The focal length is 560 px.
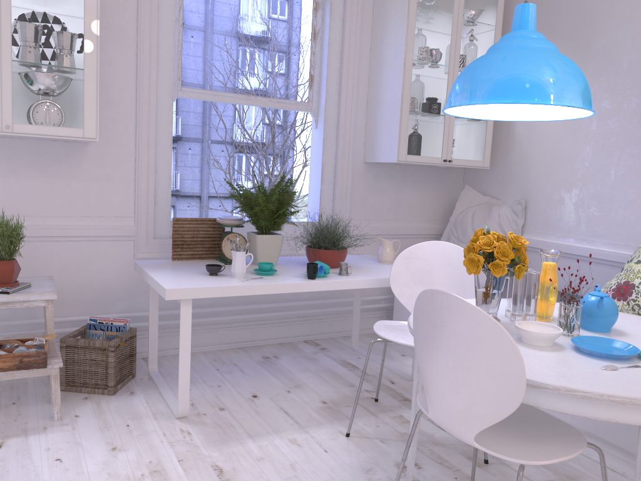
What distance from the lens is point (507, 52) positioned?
200cm

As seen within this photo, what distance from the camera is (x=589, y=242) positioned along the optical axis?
3414 mm

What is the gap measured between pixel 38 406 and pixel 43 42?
1677mm

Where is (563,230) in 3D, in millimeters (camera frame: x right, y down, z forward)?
(1568, -63, 3588)

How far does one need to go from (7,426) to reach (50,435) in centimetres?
22

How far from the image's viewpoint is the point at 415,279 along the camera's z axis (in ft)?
8.92

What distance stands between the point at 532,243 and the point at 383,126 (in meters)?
1.29

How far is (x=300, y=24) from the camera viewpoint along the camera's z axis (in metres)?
3.72

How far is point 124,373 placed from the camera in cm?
287

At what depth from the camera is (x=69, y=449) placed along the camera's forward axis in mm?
2200

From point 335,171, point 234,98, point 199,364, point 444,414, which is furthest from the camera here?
point 335,171

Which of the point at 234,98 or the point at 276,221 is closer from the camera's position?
the point at 276,221

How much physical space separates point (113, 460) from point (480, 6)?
11.3ft

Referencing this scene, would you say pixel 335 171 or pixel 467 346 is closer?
pixel 467 346

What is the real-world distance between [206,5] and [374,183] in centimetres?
161

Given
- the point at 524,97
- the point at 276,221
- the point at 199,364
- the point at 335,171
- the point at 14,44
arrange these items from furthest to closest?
1. the point at 335,171
2. the point at 199,364
3. the point at 276,221
4. the point at 14,44
5. the point at 524,97

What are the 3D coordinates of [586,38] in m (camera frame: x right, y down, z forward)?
(1.64, -1.25, 3.43)

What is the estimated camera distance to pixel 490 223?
395 centimetres

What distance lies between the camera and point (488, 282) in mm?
2006

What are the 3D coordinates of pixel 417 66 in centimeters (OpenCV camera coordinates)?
(62, -111, 356)

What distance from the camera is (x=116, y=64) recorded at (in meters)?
3.07

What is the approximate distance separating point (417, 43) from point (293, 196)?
1350mm

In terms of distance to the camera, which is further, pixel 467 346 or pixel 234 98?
pixel 234 98
